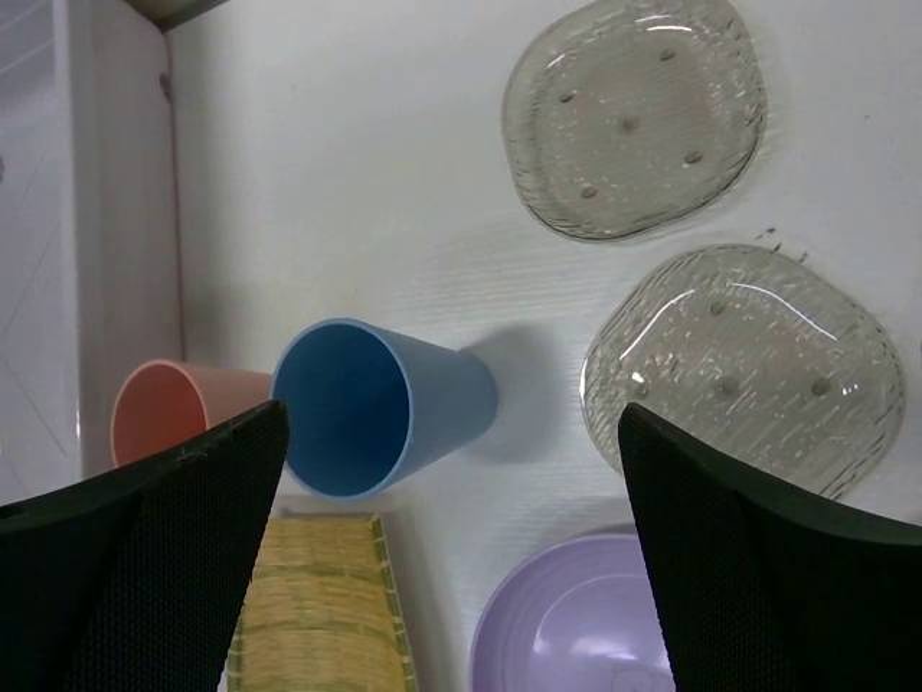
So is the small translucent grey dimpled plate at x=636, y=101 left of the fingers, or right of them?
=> Right
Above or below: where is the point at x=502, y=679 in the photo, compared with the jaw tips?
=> Below
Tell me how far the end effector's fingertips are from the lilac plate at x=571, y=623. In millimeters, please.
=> 246 millimeters
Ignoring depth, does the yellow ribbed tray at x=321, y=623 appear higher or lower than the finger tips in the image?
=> Lower
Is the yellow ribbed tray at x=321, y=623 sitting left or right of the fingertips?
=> Left
